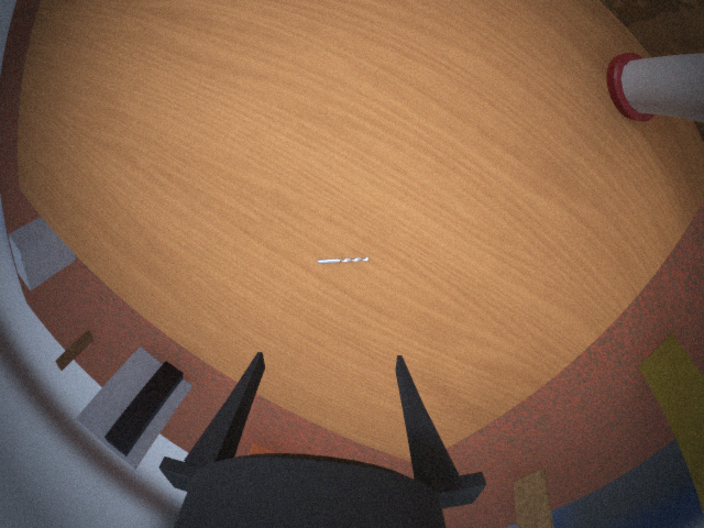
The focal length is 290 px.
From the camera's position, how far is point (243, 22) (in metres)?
0.27

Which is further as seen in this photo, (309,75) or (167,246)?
(167,246)

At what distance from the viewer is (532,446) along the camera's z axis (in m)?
1.64

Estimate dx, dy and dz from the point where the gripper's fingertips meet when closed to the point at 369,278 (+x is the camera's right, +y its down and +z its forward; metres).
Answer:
(0.035, -0.028, 0.265)

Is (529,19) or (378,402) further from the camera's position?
(378,402)

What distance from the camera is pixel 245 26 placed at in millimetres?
270

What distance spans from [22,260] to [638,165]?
2.83 m

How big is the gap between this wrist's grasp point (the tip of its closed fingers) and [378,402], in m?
0.45

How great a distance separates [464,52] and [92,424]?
2.61m

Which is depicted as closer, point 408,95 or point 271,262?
point 408,95

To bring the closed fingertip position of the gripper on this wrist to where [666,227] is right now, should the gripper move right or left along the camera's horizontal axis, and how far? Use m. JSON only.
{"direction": "right", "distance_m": 0.496}

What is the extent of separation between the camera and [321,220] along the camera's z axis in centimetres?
37.7

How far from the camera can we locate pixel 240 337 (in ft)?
1.70

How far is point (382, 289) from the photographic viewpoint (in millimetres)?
407

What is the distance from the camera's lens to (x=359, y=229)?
1.223 ft

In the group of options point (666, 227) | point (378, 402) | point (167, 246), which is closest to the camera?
point (666, 227)

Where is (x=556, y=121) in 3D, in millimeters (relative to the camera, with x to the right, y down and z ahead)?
(240, -167, 257)

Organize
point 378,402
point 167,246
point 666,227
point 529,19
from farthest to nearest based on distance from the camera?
point 378,402, point 167,246, point 666,227, point 529,19

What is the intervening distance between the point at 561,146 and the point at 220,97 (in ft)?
1.44

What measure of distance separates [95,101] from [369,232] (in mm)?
581

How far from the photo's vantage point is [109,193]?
1.413 ft

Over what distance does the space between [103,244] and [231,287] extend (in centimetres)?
37.5

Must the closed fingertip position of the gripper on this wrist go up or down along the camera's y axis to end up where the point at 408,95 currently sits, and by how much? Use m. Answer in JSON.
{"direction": "up", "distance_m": 0.237}

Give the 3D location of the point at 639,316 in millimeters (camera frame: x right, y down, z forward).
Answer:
(1552, 282, 1018)

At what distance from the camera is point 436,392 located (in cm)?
48.7

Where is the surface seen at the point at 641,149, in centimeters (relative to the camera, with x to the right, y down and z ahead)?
(38.8, -15.4, 23.2)

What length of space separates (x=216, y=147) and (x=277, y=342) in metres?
0.34
